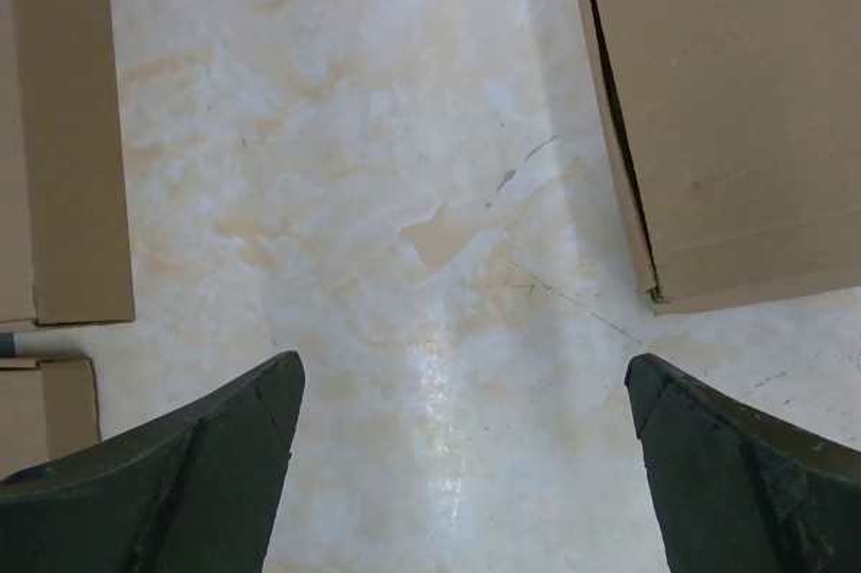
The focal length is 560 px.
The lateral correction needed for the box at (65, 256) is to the left.
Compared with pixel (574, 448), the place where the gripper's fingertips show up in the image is higher.
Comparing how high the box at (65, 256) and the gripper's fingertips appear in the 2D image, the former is higher.
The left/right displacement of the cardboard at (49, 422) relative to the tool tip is 25.8 centimetres left.
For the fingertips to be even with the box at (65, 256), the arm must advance 13.8 centimetres.
